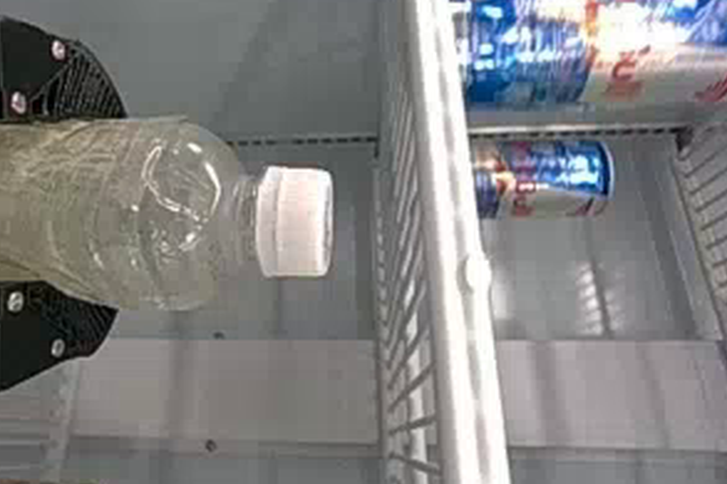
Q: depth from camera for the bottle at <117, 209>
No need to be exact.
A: Close to 13 cm.
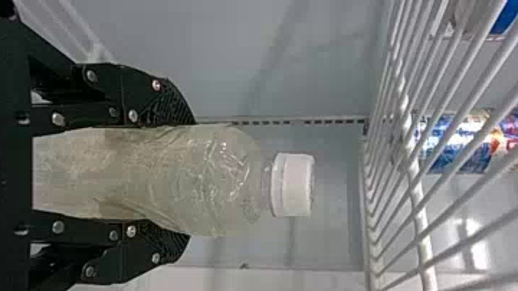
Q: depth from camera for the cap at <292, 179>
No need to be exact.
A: Close to 14 cm.
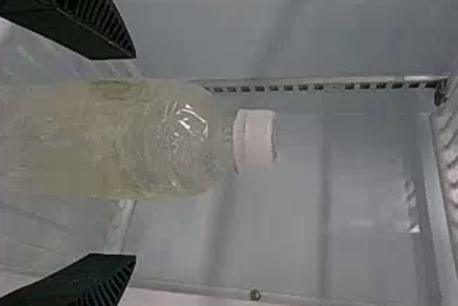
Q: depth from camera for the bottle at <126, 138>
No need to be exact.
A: Close to 14 cm.
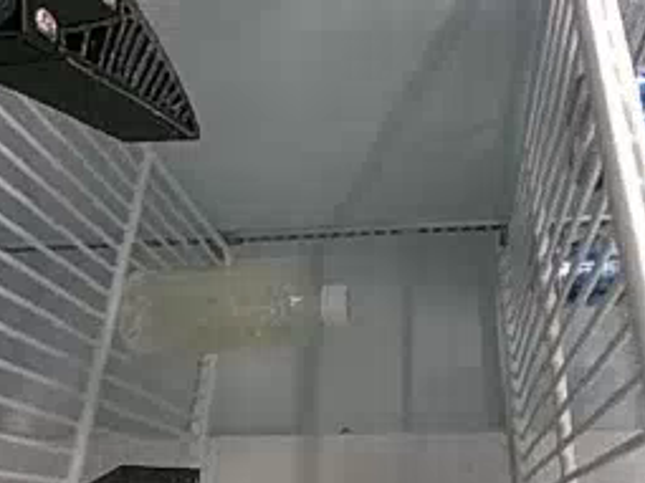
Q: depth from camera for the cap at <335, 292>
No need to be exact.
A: Close to 37 cm.
